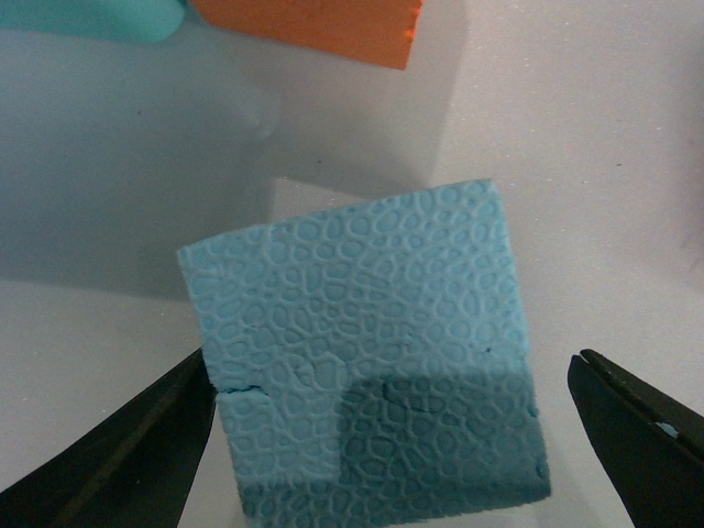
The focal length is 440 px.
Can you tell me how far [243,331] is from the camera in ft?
0.252

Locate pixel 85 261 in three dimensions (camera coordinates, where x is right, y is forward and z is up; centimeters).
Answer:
(-8.6, 14.0, 0.3)

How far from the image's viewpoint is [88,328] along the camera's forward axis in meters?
0.141

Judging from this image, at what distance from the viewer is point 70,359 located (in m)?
0.142

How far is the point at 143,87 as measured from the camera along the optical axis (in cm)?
13.7

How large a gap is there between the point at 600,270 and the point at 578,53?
0.068m

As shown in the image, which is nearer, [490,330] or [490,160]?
[490,330]

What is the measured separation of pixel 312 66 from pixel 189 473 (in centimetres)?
11.6

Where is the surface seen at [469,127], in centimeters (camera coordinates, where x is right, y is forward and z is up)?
(3.7, 13.7, 4.5)

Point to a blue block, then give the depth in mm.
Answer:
[358, 353], 77 mm

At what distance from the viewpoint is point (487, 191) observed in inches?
2.95

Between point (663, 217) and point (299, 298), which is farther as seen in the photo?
point (663, 217)

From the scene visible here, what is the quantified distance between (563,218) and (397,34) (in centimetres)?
7.6

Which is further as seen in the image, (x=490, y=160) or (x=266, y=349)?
(x=490, y=160)

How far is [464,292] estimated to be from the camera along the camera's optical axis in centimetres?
7.6

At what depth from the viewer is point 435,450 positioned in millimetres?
77

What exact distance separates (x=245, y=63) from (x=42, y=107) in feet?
0.217

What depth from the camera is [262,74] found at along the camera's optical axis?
13.6 centimetres
